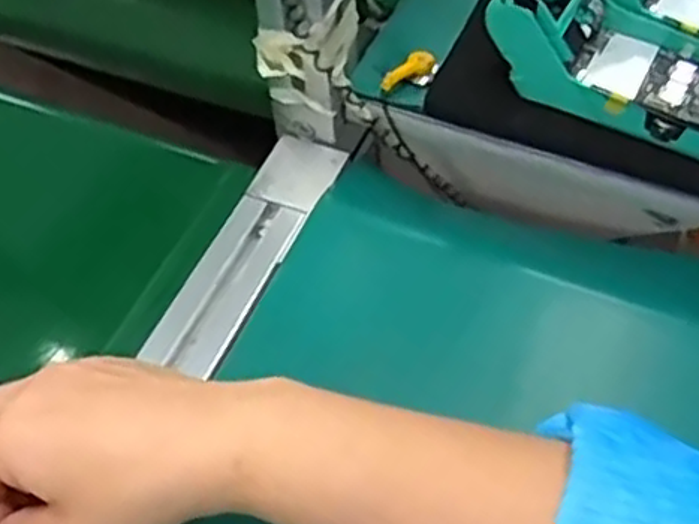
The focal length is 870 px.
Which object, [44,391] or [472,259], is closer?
[44,391]

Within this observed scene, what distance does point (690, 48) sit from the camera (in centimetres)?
49.7

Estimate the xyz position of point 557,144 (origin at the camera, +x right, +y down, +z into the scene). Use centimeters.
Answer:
(12.0, -6.7, 49.0)

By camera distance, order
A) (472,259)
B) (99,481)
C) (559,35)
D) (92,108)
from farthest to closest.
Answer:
(92,108) → (472,259) → (559,35) → (99,481)

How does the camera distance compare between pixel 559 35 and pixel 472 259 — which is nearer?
pixel 559 35

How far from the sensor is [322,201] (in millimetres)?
522

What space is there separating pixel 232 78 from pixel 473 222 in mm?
193

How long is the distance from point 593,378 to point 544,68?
0.185 m

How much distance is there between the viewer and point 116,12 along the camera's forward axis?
637 millimetres

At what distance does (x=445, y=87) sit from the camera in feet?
1.664

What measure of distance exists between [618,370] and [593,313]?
0.040 metres

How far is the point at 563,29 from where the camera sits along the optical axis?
1.529 ft

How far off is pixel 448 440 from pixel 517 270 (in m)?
0.182

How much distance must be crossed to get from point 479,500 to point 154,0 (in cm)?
44.8

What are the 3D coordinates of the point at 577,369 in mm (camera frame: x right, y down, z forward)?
(137, 64, 515)

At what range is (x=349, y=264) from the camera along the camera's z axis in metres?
0.539

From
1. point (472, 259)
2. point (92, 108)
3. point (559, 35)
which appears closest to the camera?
point (559, 35)

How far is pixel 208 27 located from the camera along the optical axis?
1.973ft

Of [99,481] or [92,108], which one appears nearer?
[99,481]

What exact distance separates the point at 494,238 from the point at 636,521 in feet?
0.783

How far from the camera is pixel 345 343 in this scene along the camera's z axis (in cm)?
56.3

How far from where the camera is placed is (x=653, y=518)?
0.299 metres

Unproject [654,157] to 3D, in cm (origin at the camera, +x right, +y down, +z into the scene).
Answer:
(17.1, -5.8, 47.4)
